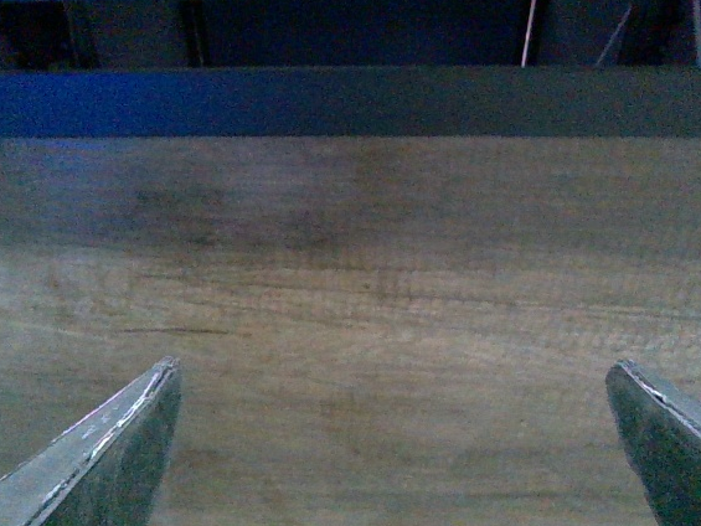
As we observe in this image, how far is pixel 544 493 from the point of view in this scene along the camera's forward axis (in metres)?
0.31

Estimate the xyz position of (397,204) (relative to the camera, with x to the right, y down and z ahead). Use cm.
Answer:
(2.2, -2.7, 23.0)

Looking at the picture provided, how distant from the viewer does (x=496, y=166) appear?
220mm

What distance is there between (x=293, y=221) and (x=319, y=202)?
0.02m

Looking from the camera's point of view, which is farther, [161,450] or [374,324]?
[374,324]

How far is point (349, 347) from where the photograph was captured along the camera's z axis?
268mm

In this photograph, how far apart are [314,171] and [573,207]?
12.0cm

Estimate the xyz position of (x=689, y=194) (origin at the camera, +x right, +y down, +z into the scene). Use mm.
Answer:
(153, -31, 221)

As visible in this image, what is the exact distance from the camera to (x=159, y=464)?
9.0 cm

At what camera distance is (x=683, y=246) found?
0.763ft

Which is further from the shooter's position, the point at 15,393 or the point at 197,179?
the point at 15,393

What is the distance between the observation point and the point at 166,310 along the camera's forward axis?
263mm

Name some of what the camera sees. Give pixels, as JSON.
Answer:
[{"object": "black cross rail", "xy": [351, 102]}]

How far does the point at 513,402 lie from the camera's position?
279 mm

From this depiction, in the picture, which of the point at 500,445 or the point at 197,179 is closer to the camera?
the point at 197,179

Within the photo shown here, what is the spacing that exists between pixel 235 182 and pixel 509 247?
13.3 centimetres

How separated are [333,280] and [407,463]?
5.37 inches

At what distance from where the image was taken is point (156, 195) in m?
0.23
